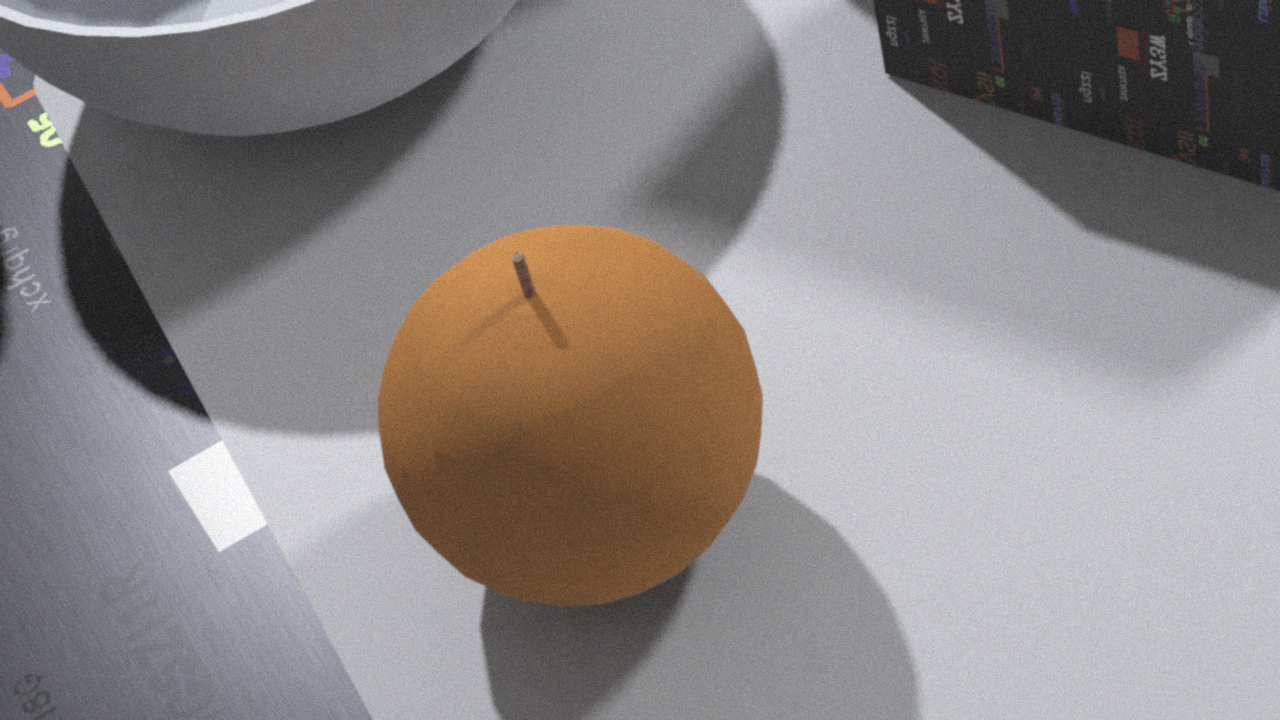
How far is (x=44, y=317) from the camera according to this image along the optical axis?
0.592m

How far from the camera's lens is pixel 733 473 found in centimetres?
46.8

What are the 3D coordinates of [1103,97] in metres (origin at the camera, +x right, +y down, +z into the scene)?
(0.106, -0.060, 0.549)

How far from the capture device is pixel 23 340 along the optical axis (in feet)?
1.930

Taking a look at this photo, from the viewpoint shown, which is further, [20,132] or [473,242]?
[20,132]

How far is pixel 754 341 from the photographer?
21.22 inches

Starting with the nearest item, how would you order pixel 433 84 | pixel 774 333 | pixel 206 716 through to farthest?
pixel 206 716, pixel 774 333, pixel 433 84

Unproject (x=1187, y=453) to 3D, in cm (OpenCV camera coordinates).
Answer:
(11.3, 1.9, 49.4)

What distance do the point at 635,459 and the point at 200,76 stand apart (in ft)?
0.544

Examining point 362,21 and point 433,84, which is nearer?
point 362,21

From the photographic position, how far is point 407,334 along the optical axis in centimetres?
47.3

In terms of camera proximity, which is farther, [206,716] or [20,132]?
[20,132]

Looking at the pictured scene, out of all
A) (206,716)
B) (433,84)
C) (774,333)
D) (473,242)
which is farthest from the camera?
(433,84)

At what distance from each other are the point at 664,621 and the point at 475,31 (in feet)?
0.552

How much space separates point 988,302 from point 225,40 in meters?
0.182

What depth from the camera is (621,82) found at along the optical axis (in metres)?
0.608

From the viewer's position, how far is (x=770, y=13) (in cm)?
61.4

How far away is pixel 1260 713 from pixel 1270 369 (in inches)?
3.38

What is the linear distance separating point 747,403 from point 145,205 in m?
0.211

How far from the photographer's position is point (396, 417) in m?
0.467

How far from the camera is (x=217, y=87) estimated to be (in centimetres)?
55.7

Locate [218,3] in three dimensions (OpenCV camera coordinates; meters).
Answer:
(-0.116, -0.098, 0.658)

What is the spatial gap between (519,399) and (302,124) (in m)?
0.164
